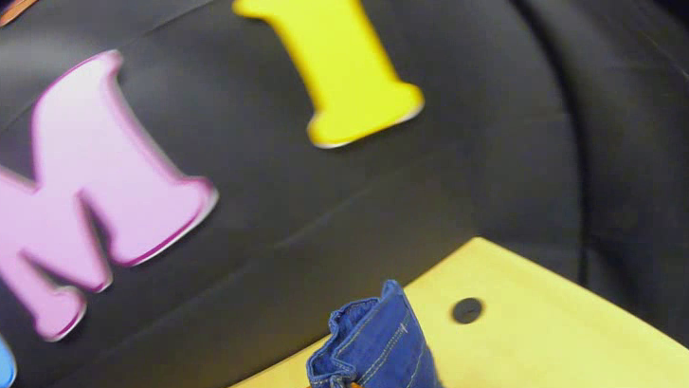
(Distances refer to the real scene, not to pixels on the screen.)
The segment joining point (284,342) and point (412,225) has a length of 33 centimetres.
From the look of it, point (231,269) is 41 centimetres from the camera.
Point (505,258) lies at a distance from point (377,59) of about 39 centimetres.
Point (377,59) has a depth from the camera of 42 centimetres.
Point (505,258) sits 42 centimetres from the camera.
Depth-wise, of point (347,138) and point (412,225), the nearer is point (347,138).
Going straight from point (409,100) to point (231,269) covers 40 centimetres.
